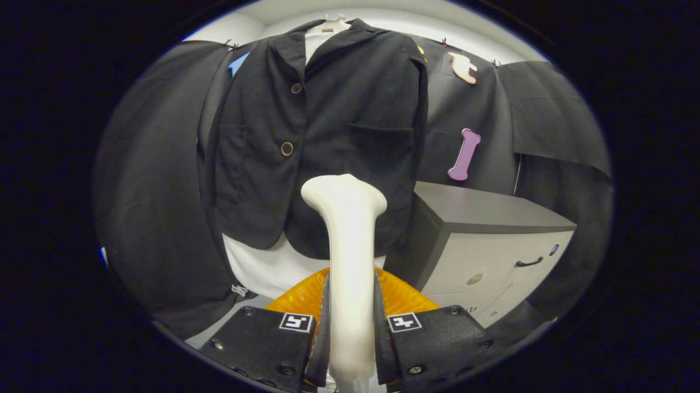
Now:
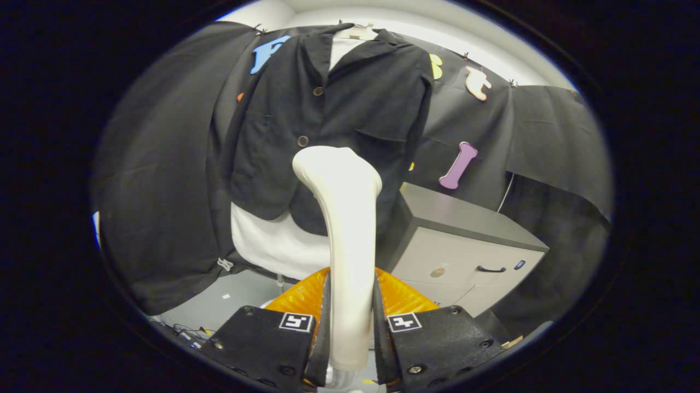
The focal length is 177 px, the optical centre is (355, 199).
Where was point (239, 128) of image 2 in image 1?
[216, 147]
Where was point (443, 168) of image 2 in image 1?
[449, 161]
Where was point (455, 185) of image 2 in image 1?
[465, 176]
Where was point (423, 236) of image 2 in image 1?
[455, 243]
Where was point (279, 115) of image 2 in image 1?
[255, 123]
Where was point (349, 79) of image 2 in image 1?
[330, 71]
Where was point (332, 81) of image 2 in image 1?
[311, 74]
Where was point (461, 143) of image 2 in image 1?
[463, 130]
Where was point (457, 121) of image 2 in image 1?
[453, 108]
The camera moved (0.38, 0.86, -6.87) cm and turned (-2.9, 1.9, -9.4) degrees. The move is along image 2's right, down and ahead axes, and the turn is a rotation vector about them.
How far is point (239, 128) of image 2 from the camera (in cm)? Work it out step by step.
Match in image 1: (216, 147)
Lens distortion: too large to triangulate
Estimated depth ≈ 30.1 cm
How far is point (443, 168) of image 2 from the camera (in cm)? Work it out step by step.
Match in image 1: (449, 161)
Lens distortion: too large to triangulate
Estimated depth ≈ 75.0 cm
